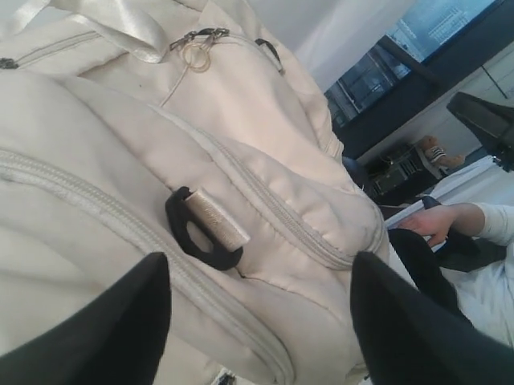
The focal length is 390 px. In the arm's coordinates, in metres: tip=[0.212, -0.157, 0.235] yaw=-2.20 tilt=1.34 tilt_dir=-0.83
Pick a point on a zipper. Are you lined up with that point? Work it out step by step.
Zipper: pixel (18, 168)
Where the gripper would land if lowered straight down: (172, 345)
Error right in the picture ≈ -0.074 m
Error up in the picture ≈ 0.046 m
Picture right, in the arm's axes = (cos(yaw), sin(yaw)) = (cos(-2.20), sin(-2.20)) = (-0.589, -0.808)
Picture up, in the arm's axes = (-sin(yaw), cos(yaw)) = (0.808, -0.589)
Move = error right × picture right + error up × picture up = -0.074 × (-0.589, -0.808) + 0.046 × (0.808, -0.589) = (0.081, 0.033) m
Goal = tip + move = (0.212, -0.157) + (0.081, 0.033) = (0.293, -0.124) m
Length of the move = √(0.081² + 0.033²) = 0.087 m
Lined up (within 0.02 m)? 0.087 ≥ 0.02, so no
